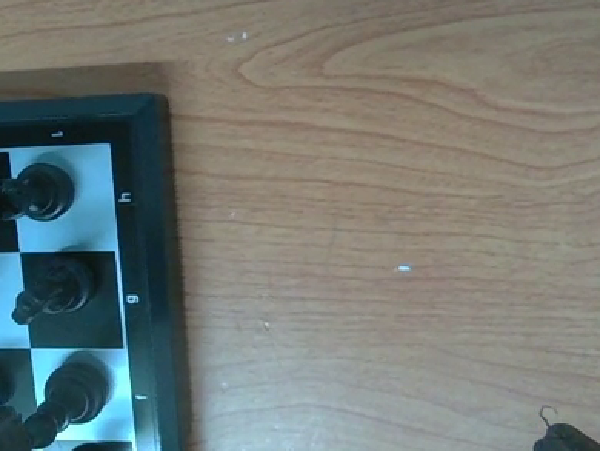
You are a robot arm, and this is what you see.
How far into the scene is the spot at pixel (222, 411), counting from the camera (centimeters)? 20.7 centimeters.
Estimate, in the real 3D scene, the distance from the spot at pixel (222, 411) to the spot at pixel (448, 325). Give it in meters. 0.082 meters.
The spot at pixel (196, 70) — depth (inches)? 7.5 inches.
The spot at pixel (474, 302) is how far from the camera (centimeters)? 19.5 centimeters.
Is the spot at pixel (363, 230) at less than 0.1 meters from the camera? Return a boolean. False
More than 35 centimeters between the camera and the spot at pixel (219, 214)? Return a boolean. False
